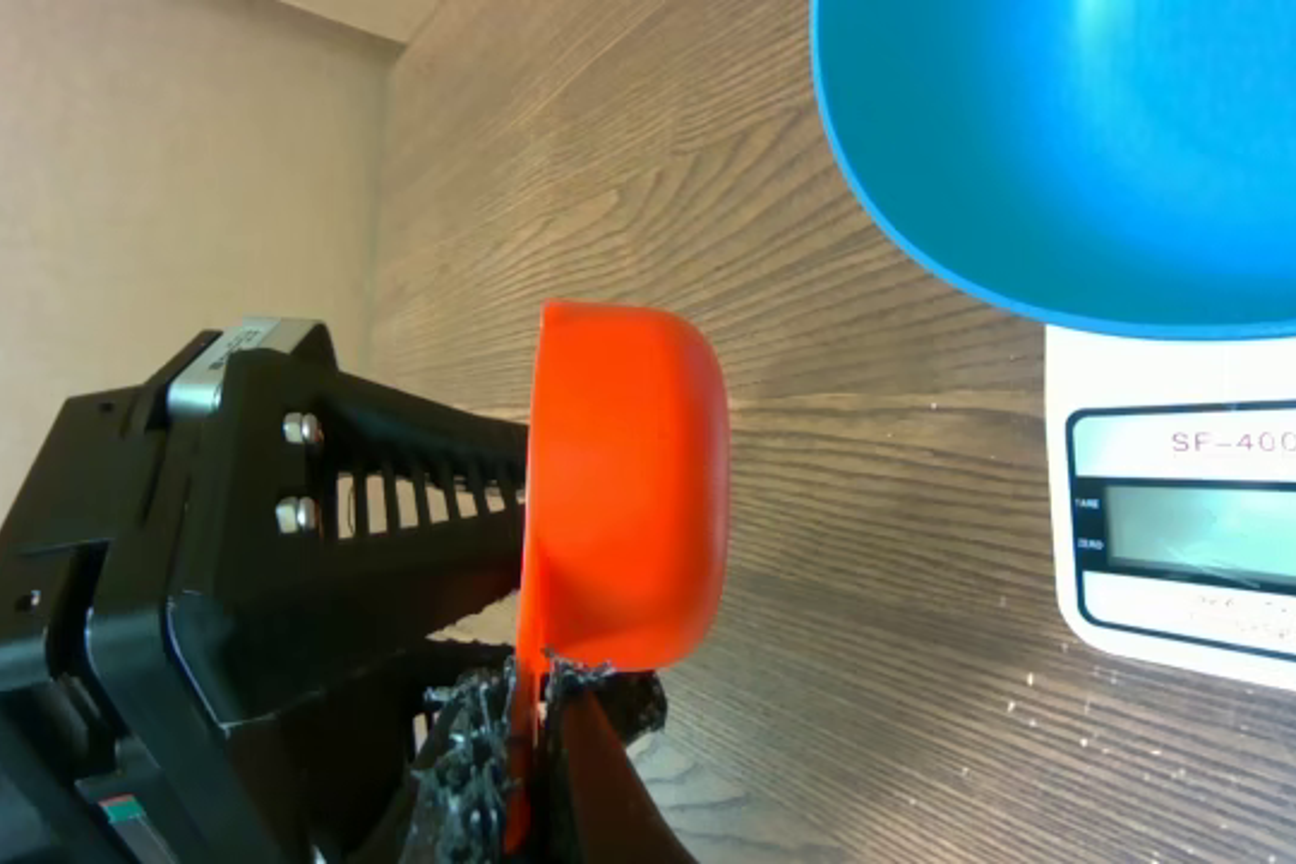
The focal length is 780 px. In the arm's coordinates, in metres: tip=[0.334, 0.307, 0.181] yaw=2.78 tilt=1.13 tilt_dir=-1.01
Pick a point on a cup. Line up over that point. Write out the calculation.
Cup: pixel (620, 490)
Spot straight below the gripper: (1183, 636)
Error right in the image ~ 0.005 m, ignoring height (the point only appears left of the landing spot because of the viewpoint)
Error up in the image ~ 0.026 m
Image right, in the arm's axes = (cos(yaw), sin(yaw)) = (cos(2.78), sin(2.78)) = (-0.935, 0.354)
Image up, in the arm's axes = (-sin(yaw), cos(yaw)) = (-0.354, -0.935)
Move = error right * image right + error up * image up = 0.005 * (-0.935, 0.354) + 0.026 * (-0.354, -0.935) = (-0.014, -0.023) m
Target = tip + move = (0.334, 0.307) + (-0.014, -0.023) = (0.320, 0.284) m
Distance to move = sqrt((-0.014)**2 + (-0.023)**2) = 0.027 m
Lined up before the move (within 0.02 m)? 0.027 >= 0.02, so no
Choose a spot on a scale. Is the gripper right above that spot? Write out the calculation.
Scale: pixel (1189, 519)
Spot straight below the gripper: (1183, 636)
Error right in the image ~ 0.005 m
Error up in the image ~ 0.026 m
Image right, in the arm's axes = (cos(yaw), sin(yaw)) = (cos(2.78), sin(2.78)) = (-0.935, 0.354)
Image up, in the arm's axes = (-sin(yaw), cos(yaw)) = (-0.354, -0.935)
Move = error right * image right + error up * image up = 0.005 * (-0.935, 0.354) + 0.026 * (-0.354, -0.935) = (-0.014, -0.023) m
Target = tip + move = (0.334, 0.307) + (-0.014, -0.023) = (0.320, 0.284) m
Distance to move = sqrt((-0.014)**2 + (-0.023)**2) = 0.027 m
Lined up (within 0.02 m)? 0.027 >= 0.02, so no
